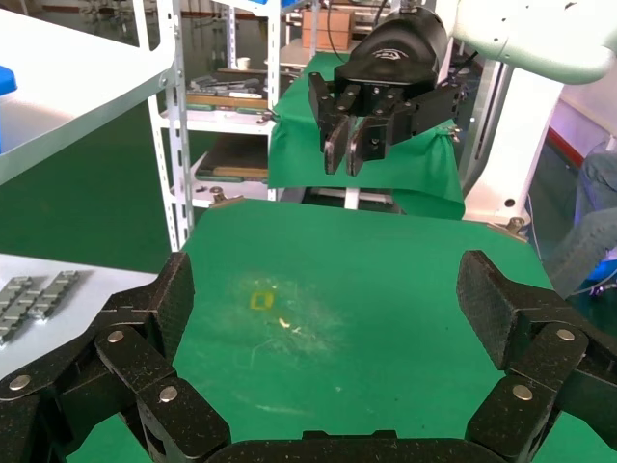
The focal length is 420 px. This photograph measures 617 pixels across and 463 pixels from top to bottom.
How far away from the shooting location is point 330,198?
214.7 cm

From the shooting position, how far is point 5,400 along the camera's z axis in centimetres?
8.5

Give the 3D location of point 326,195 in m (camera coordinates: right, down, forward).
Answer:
(0.088, -0.182, 2.127)

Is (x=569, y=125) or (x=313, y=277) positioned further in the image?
(x=569, y=125)

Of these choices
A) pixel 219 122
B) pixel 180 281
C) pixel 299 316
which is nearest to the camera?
pixel 180 281

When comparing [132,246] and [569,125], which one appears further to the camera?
[569,125]

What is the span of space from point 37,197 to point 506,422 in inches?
95.66

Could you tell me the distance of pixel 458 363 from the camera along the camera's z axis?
508 millimetres

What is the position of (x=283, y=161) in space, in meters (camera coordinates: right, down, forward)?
(-0.077, -0.216, 1.302)

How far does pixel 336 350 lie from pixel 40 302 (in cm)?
48.6

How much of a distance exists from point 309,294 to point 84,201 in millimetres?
1855

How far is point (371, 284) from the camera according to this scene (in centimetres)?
61.8

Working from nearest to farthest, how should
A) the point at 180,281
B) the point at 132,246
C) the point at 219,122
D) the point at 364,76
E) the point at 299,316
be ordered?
the point at 180,281 < the point at 364,76 < the point at 299,316 < the point at 219,122 < the point at 132,246

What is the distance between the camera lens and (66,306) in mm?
665

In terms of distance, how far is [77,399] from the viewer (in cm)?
9.6

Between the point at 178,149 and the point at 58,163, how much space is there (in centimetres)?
216.4

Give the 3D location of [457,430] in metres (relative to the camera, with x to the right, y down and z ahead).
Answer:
(0.153, 0.206, 0.433)

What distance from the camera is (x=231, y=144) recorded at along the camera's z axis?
6.000 ft

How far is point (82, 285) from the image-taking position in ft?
2.320

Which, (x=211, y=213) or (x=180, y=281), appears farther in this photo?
(x=211, y=213)

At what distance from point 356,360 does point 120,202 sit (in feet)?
6.145

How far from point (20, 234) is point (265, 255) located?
164.7cm

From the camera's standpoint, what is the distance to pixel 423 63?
0.334m
